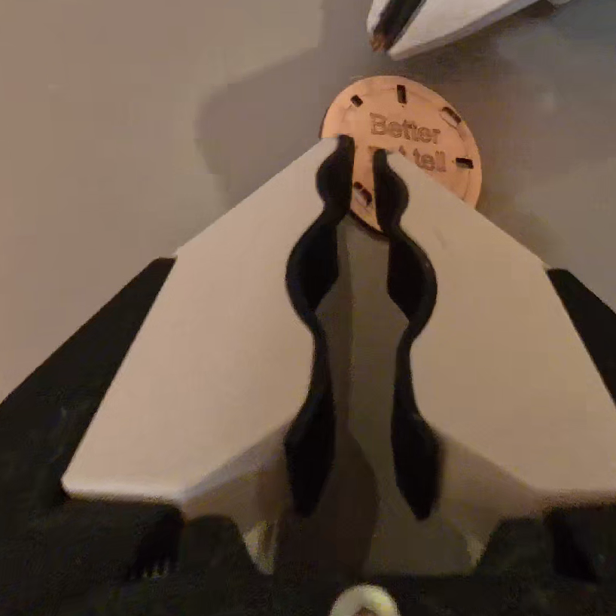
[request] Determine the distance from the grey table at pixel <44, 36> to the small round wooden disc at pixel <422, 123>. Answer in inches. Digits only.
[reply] 4.1
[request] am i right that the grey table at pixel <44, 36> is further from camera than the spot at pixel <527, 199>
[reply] No.
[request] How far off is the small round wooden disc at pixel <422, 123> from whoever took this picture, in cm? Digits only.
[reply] 17.8
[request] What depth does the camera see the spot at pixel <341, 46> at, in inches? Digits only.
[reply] 6.9
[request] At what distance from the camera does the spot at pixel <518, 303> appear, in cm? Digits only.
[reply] 8.7
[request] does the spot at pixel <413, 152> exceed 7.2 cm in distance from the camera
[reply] Yes.
